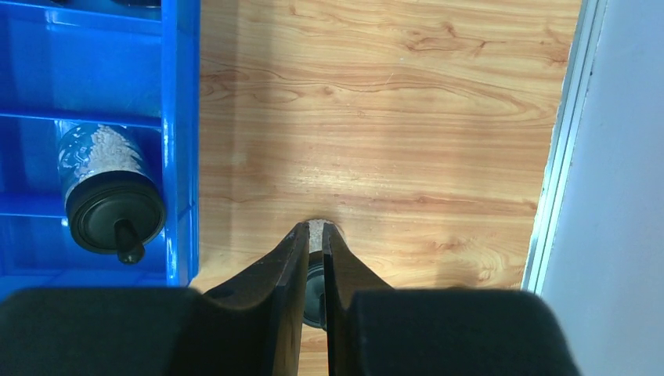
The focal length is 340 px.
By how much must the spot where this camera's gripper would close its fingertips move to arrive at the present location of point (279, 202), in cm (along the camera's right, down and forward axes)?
(-4.8, -0.2, 21.9)

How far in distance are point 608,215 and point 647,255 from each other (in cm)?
5.8

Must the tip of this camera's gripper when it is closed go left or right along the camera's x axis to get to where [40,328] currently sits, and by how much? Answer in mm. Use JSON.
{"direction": "left", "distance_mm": 21}

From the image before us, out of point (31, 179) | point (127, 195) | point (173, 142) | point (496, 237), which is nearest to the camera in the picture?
point (127, 195)

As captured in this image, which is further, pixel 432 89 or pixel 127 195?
pixel 432 89

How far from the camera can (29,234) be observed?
13.56 inches

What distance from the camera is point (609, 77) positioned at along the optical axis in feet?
1.292

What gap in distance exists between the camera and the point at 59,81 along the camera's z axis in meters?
0.314

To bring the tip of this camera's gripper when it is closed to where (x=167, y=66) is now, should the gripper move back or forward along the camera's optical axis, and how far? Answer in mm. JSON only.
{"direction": "forward", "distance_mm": 100}

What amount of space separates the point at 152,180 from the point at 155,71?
0.401ft

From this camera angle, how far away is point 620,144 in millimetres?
380

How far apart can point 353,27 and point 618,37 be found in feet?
1.027

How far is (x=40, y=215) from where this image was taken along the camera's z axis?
12.26 inches

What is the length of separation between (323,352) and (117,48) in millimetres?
401

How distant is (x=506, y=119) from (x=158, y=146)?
0.371 meters

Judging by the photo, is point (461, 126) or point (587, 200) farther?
point (587, 200)

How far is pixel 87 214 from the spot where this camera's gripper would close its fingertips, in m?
0.180

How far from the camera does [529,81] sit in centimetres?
36.6

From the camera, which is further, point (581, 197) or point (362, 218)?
point (581, 197)

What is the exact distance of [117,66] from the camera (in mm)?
317

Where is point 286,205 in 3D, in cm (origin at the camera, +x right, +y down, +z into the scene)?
(-4.6, 2.1, 37.0)

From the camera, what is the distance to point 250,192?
1.189ft

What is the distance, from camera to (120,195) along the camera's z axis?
236 millimetres

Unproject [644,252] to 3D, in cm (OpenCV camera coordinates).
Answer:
(33.5, 7.1, 35.5)

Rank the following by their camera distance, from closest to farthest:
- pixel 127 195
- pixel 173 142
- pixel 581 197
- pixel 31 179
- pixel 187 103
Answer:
pixel 127 195
pixel 173 142
pixel 187 103
pixel 31 179
pixel 581 197

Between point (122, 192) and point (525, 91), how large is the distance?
1.312ft

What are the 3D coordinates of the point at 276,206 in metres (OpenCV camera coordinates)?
(-0.058, 0.022, 0.369)
